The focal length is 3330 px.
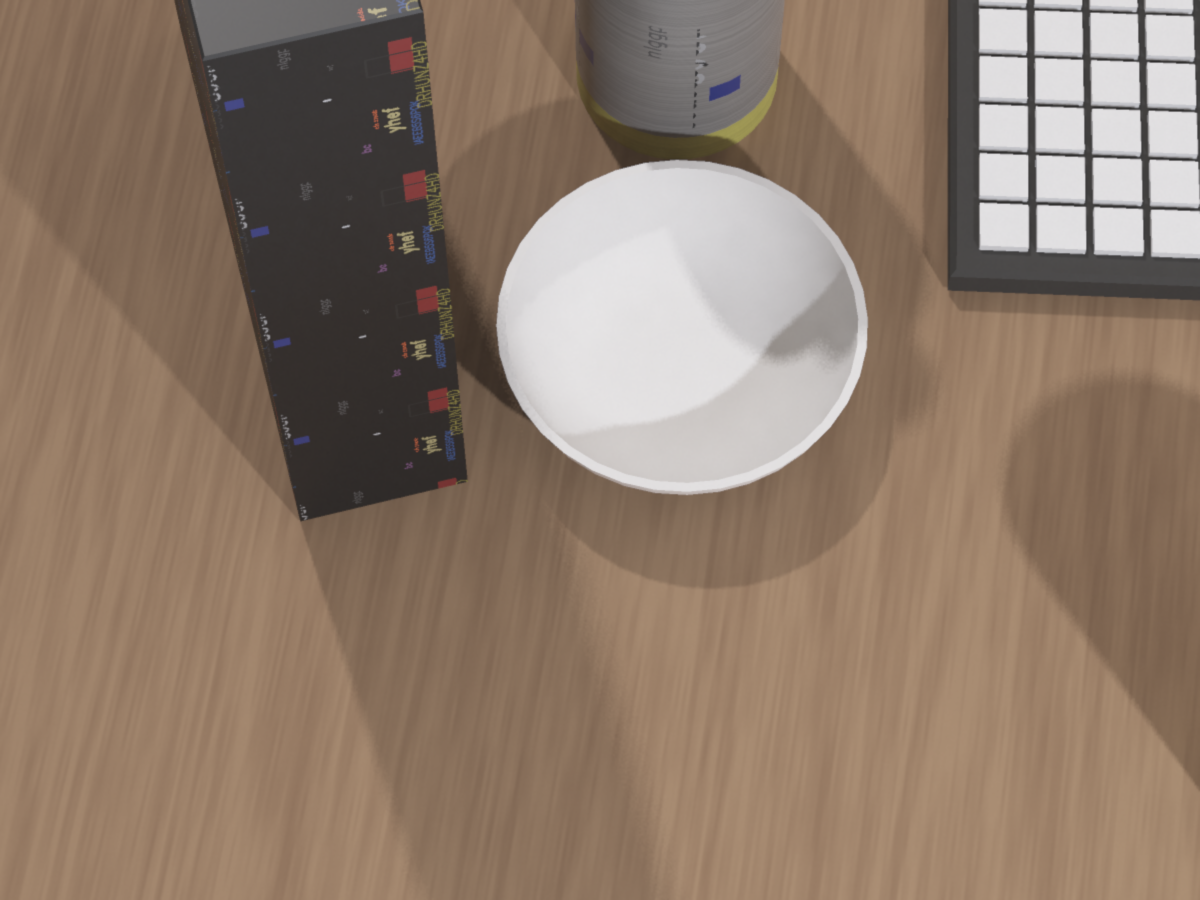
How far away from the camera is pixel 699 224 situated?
111.1 centimetres

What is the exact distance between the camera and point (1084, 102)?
1.129 meters

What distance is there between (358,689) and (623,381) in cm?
13.6

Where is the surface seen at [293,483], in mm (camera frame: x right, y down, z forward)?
(-97, 11, 1052)

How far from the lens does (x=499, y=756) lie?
104.7 cm

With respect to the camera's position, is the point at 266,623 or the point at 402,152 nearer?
the point at 402,152

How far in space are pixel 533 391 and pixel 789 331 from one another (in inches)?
3.53

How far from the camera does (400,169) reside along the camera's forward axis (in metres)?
0.893

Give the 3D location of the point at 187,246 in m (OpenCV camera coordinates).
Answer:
(-0.139, -0.069, 1.123)

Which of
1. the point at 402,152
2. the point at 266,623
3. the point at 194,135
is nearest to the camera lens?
the point at 402,152

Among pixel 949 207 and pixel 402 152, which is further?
pixel 949 207

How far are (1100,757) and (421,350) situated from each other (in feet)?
0.825

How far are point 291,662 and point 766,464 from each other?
16.4 cm

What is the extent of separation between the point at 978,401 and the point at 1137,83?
0.126m

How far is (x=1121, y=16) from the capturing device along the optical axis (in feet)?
3.740

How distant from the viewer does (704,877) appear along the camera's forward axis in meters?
1.030

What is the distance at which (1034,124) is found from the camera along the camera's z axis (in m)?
1.126

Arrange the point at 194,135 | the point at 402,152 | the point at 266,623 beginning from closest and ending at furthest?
the point at 402,152, the point at 266,623, the point at 194,135

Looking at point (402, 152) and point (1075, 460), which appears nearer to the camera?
point (402, 152)

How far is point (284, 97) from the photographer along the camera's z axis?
2.772 feet

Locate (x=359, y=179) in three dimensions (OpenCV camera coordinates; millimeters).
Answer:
(-64, -72, 892)

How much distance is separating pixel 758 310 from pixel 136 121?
0.738 feet

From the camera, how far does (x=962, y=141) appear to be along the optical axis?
1123 mm
